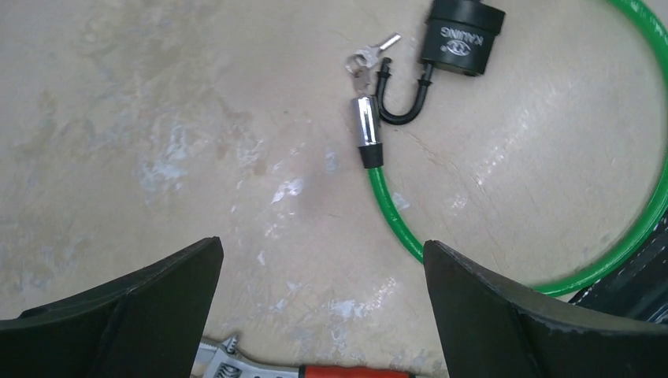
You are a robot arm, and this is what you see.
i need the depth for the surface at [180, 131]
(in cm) Looks like 29.6 centimeters.
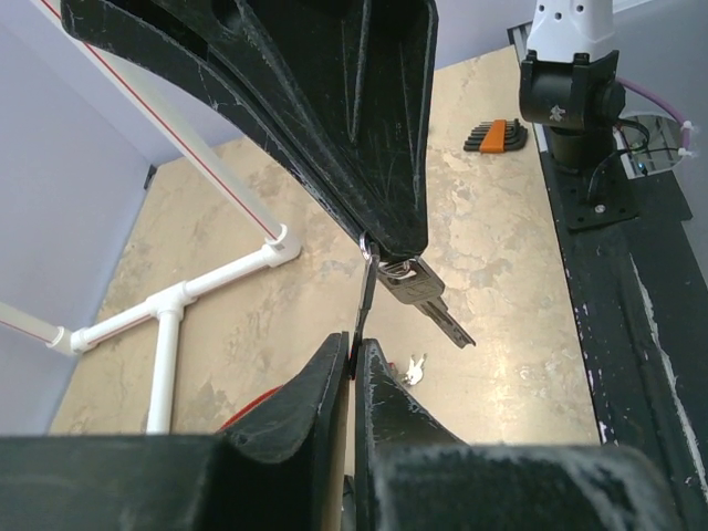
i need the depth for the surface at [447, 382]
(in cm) Looks like 46.5 centimeters.
